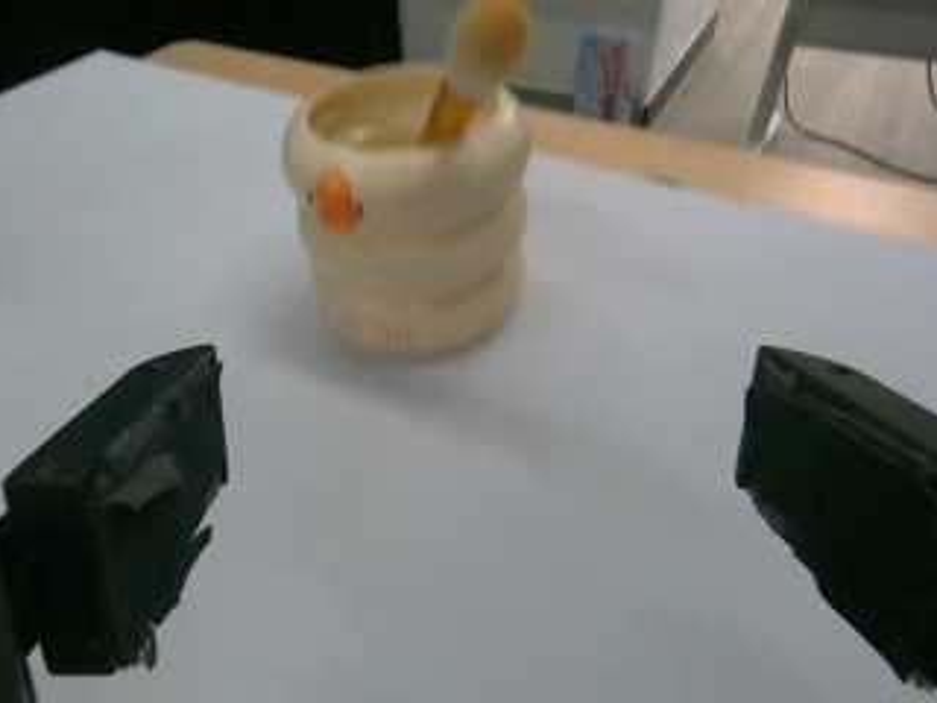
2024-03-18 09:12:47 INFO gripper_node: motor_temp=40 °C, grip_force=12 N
Prompt: gripper aperture needed for the cup at (408, 206)? Measure in mm. Use a full sentence.
Response: The width across the cup at (408, 206) works out to 92mm.

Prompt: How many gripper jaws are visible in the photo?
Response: There are two gripper jaws visible.

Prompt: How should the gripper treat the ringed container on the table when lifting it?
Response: Grip gently and keep it upright.

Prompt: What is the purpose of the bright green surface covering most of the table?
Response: The surface is pale bluish-white, not green.

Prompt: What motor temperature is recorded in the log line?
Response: 40 °C

